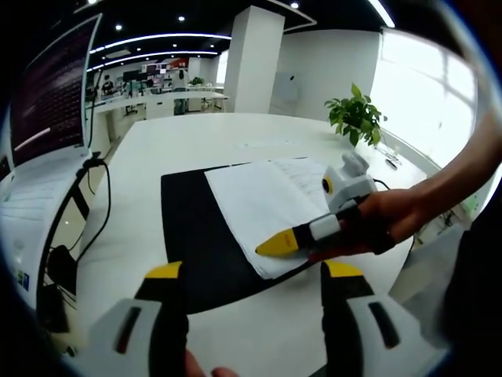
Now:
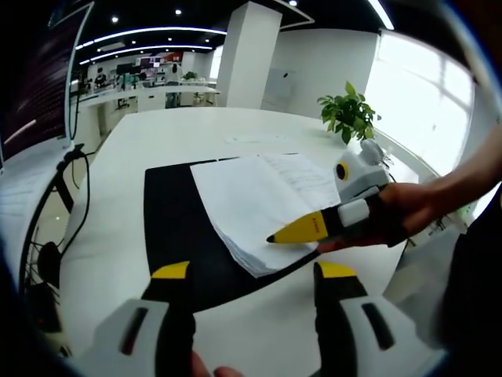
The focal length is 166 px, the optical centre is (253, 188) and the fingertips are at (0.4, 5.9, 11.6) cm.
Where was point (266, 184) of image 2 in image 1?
[278, 189]
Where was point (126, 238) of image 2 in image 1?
[144, 241]
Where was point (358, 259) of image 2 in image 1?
[364, 259]
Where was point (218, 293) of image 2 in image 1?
[231, 292]
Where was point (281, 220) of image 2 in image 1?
[291, 222]
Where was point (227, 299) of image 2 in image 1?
[239, 298]
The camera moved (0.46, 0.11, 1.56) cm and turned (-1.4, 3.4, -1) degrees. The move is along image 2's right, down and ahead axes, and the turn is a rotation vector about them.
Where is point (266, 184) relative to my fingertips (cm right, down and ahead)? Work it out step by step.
Same point in image 1: (278, 189)
Lens distortion: small
With the camera's turn undone = (278, 189) rotated by (1.4, -3.4, 1) degrees = (268, 185)
Disparity in x = 268 − 266 = 2 px, too small to triangulate
Depth ≈ 36.1 cm
Right of the camera = (x − centre x) × depth / focal length = (266 − 253) × 36.1 / 166 = 2.8 cm
Down from the camera = (y − centre y) × depth / focal length = (184 − 188) × 36.1 / 166 = -0.9 cm
From the fingertips = (right, down, depth) − fingertips = (2.8, -0.9, 36.1) − (0.4, 5.9, 11.6) = (2.4, -6.8, 24.5) cm
Between the fingers? no
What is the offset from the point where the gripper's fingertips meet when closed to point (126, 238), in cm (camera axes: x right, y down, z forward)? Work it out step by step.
Same point in image 1: (144, 241)
Lens distortion: too large to triangulate
Depth ≈ 19.1 cm
Right of the camera ≈ -19.5 cm
Down from the camera ≈ 7.7 cm
From the fingertips = (right, down, depth) − fingertips = (-19.5, 7.7, 19.1) − (0.4, 5.9, 11.6) = (-19.9, 1.8, 7.5) cm
Between the fingers? no
